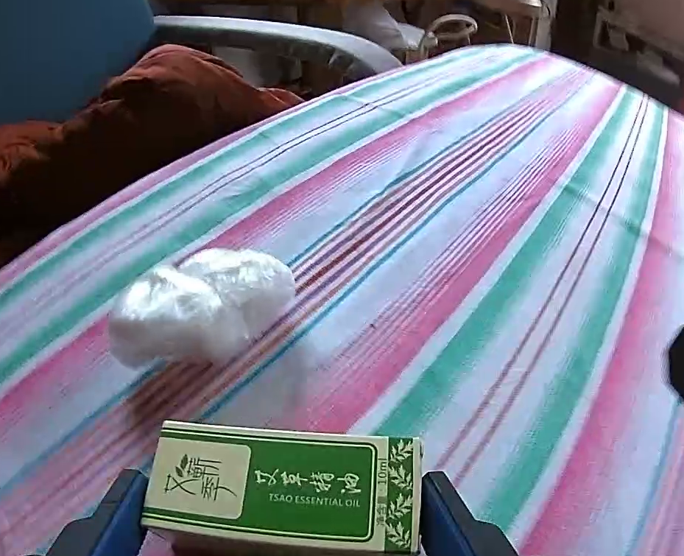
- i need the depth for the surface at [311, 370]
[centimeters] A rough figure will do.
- about 16 cm
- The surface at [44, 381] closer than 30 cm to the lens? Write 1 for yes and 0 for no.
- 1
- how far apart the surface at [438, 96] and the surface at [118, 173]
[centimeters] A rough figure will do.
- about 26 cm
